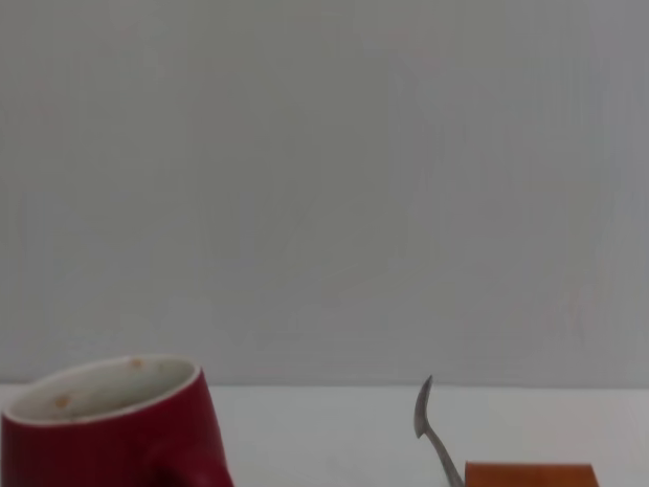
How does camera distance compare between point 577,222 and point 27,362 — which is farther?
point 27,362

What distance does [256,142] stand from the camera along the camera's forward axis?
0.465m

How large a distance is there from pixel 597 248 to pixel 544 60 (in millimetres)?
129

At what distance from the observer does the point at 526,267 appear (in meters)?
0.441

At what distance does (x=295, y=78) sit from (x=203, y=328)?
0.211 meters

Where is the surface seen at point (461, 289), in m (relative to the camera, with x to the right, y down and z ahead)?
(0.098, 0.033, 0.454)

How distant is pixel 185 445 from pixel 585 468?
193 millimetres

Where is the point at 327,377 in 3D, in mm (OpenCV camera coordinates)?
(2, 104, 494)

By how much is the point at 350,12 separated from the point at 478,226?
171 millimetres

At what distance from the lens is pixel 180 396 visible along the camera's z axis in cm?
25.2

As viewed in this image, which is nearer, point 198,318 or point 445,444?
point 445,444

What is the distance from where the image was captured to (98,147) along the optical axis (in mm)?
497

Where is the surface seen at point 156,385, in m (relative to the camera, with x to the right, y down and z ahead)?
(-0.081, 0.069, 0.308)

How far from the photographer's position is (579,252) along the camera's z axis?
0.430m

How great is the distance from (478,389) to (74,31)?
0.400 meters

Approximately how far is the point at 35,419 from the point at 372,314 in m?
0.259

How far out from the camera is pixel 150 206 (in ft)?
1.635

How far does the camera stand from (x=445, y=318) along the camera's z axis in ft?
1.514

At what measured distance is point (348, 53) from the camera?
43.6 cm

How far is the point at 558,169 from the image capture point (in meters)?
0.422

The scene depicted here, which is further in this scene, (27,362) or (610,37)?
(27,362)
